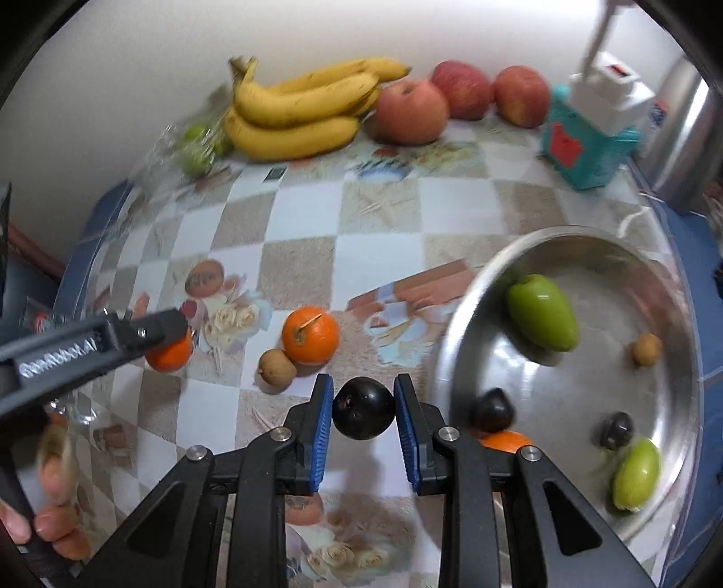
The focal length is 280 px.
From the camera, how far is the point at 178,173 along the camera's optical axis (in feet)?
0.951

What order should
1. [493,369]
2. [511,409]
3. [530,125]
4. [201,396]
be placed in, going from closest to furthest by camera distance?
[511,409]
[493,369]
[201,396]
[530,125]

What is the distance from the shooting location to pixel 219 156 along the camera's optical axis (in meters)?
0.298

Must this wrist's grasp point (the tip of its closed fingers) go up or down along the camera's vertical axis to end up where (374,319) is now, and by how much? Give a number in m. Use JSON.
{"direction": "up", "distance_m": 0.031}

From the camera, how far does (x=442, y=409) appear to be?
0.130 metres

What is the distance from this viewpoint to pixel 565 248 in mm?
151

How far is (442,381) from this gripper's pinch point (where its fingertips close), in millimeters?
41

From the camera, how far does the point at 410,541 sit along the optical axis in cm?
13.1

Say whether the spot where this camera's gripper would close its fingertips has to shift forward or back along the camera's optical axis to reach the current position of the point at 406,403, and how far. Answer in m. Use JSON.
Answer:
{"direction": "back", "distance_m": 0.034}

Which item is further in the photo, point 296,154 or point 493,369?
point 296,154

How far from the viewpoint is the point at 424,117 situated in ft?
0.660

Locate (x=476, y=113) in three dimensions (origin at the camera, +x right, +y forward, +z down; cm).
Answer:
(12.9, 23.2, -22.0)

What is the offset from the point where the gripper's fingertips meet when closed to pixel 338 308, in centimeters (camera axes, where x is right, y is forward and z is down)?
(-1.7, 6.6, -3.8)

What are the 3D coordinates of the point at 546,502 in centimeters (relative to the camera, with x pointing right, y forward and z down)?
(4.5, 4.3, 4.6)

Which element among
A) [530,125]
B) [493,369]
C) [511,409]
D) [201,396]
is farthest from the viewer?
[530,125]

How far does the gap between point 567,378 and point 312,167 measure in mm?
290

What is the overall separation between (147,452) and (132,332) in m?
0.181

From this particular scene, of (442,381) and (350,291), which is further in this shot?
(350,291)

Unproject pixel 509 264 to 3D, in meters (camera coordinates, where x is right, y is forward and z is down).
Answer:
(0.091, 0.150, -0.028)

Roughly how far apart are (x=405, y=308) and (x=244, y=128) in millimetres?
271

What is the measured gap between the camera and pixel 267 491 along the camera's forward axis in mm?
53

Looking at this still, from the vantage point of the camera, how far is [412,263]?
0.640 ft

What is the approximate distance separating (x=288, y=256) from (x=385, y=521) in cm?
20.8

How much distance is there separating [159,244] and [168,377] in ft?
0.555

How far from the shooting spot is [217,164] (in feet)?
1.000

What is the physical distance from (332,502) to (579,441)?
6.82 inches

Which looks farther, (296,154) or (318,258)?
(296,154)
